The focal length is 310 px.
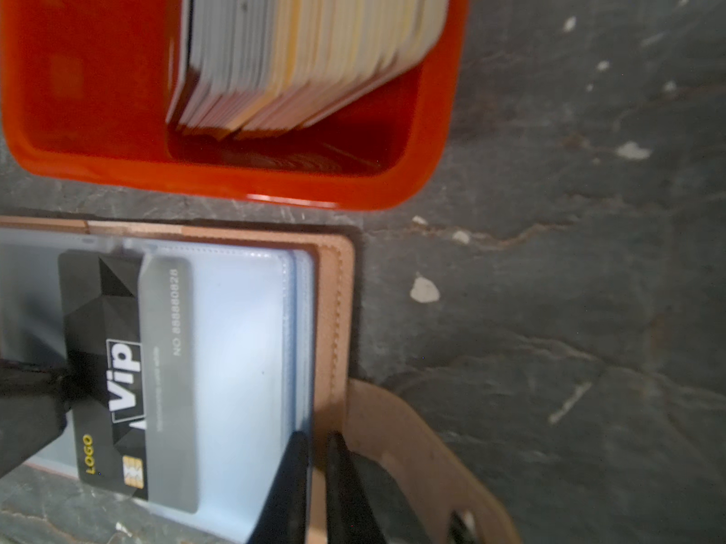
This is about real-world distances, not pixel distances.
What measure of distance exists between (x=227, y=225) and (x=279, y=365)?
0.046 meters

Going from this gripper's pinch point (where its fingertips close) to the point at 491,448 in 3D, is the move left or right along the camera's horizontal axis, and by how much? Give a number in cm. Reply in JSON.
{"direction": "right", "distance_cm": 5.1}

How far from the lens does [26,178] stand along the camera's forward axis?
106 millimetres

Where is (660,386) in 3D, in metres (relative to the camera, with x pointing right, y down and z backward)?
(0.071, 0.026, -0.086)

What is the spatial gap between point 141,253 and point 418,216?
0.089m

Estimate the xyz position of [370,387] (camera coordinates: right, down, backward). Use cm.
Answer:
(0.2, 3.3, -9.5)

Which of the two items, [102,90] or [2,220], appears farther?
[2,220]

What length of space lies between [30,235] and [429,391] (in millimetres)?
151

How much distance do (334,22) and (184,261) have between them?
2.96 inches

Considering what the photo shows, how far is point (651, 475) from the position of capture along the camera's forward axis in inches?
3.47

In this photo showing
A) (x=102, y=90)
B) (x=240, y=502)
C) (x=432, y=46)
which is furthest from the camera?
(x=240, y=502)

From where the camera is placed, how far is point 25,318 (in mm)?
101

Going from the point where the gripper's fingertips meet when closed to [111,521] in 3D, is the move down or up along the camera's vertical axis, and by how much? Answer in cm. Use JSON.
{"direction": "down", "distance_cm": 5.2}

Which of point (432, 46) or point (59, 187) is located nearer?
point (432, 46)

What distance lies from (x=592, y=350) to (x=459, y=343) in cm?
3.1

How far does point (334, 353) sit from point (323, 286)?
2.0 cm

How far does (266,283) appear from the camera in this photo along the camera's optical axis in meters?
0.087

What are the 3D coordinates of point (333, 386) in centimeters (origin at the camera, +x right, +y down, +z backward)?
(-1.0, 3.3, -9.3)

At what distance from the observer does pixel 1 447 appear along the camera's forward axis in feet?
0.249

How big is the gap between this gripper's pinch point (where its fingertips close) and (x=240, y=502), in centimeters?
3.4

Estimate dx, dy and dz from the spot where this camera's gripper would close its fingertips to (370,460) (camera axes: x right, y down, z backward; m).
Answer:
(0.017, 0.006, -0.005)

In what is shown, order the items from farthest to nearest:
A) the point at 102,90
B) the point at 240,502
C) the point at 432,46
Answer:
the point at 240,502 → the point at 102,90 → the point at 432,46

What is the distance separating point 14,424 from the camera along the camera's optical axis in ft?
0.256

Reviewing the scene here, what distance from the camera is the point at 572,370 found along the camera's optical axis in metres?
0.088

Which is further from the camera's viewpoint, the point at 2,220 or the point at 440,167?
the point at 2,220

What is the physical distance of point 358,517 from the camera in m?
0.062

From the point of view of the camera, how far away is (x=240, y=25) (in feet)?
0.164
